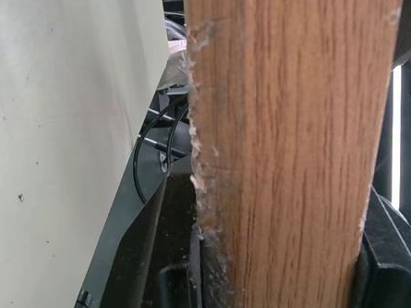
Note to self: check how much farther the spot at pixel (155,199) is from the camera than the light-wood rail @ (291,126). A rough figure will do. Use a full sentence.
The camera's distance to the spot at pixel (155,199) is greater than its distance to the light-wood rail @ (291,126) by 21 millimeters.
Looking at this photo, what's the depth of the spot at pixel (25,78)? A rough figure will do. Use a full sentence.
From the lens, the spot at pixel (25,78) is about 213 millimeters away.
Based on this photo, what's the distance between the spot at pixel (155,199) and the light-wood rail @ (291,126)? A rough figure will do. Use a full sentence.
The spot at pixel (155,199) and the light-wood rail @ (291,126) sit about 33 millimeters from each other.
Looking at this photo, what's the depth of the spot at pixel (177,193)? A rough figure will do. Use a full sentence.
Relative to the camera, the spot at pixel (177,193) sits at a depth of 74 millimeters.
